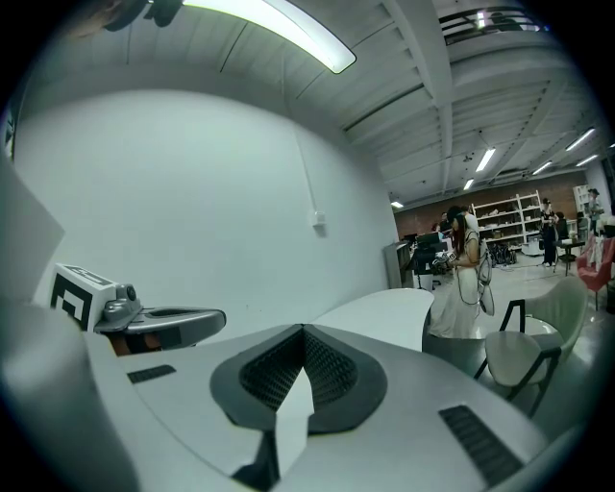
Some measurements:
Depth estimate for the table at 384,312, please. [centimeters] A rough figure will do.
approximately 69 cm
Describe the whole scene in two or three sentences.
A wide fisheye view shows a large indoor workspace with a plain pale wall on the left and strip lights on the ceiling. A gripper fills the foreground, with a black-and-white marker beside it. On the right are chairs, a person with long hair in a pale dress, and more people and shelving further back.
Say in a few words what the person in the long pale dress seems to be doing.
Standing and handling a dark device
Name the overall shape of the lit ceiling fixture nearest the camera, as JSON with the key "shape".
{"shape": "long strip"}
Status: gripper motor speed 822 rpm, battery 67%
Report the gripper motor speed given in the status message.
The gripper motor speed is 822 rpm.
